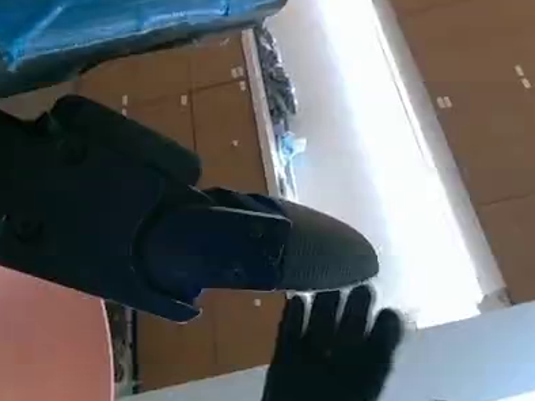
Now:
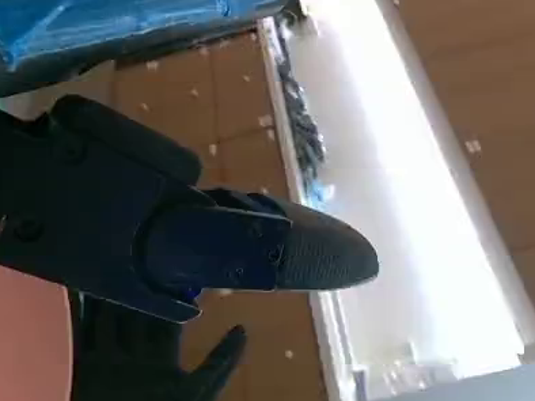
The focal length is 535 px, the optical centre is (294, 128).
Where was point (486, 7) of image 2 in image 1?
out of view
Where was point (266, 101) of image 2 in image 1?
[239, 52]
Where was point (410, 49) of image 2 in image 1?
[386, 3]
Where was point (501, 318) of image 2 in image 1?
[464, 270]
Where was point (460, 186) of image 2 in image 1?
[430, 142]
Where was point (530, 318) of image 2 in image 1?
[490, 270]
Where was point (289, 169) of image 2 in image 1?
[261, 122]
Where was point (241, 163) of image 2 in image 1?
[212, 115]
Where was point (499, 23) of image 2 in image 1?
out of view
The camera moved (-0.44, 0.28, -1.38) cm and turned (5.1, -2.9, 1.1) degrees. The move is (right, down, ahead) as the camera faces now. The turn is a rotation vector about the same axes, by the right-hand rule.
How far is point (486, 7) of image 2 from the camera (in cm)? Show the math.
Match in image 1: out of view, so can't triangulate
Estimated depth ≈ 215.9 cm
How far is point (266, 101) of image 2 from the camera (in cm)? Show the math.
Match in image 1: (239, 52)
Lens distortion: small
Corrected for the turn = (239, 52) rotated by (-5.1, 2.9, -1.1) degrees = (266, 101)
Shift in x = 266 - 266 = 0 px, too small to triangulate
Estimated depth ≈ 216.5 cm
